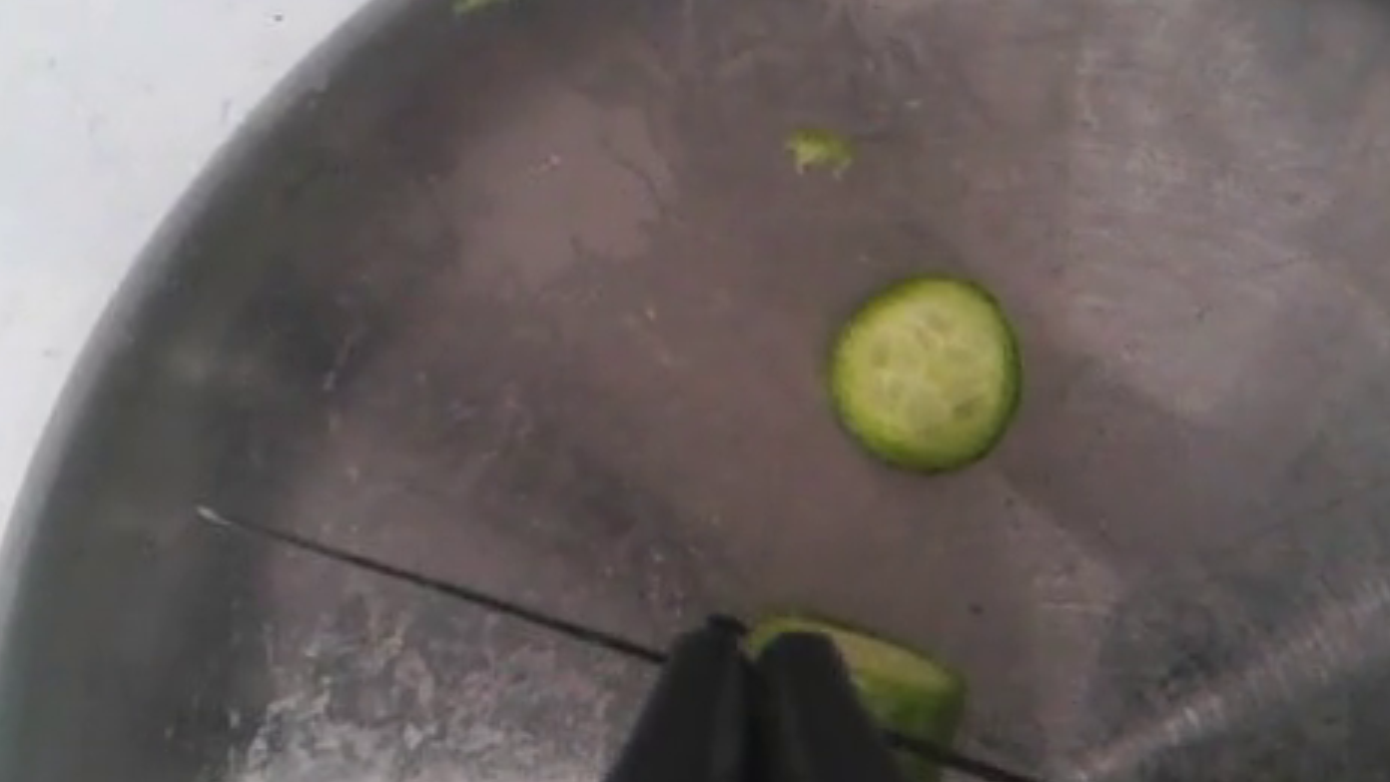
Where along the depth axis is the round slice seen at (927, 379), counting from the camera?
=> Depth: 192 mm.
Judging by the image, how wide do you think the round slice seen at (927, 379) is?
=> That'd be about 25 mm.
